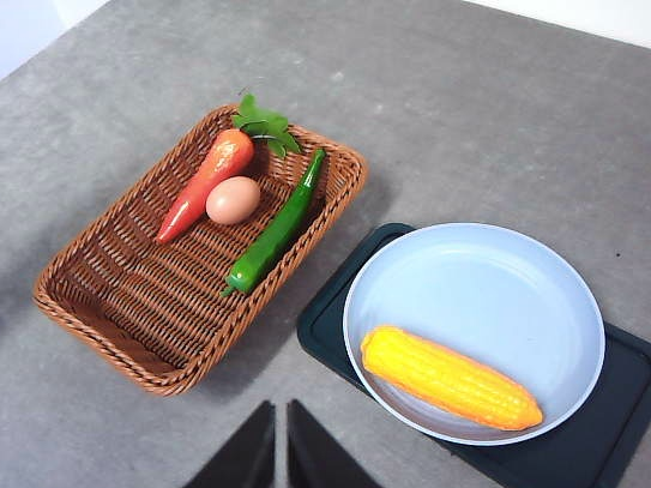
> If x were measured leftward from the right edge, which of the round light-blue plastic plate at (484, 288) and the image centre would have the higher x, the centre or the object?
the centre
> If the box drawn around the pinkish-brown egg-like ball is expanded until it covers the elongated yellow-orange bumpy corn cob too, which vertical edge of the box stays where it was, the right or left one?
left
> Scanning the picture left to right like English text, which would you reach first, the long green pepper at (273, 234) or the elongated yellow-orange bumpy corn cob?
the long green pepper
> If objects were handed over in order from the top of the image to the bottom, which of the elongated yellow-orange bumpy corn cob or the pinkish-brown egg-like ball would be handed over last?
the elongated yellow-orange bumpy corn cob
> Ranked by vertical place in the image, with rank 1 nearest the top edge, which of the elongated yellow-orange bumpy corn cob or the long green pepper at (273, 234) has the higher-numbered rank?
the elongated yellow-orange bumpy corn cob
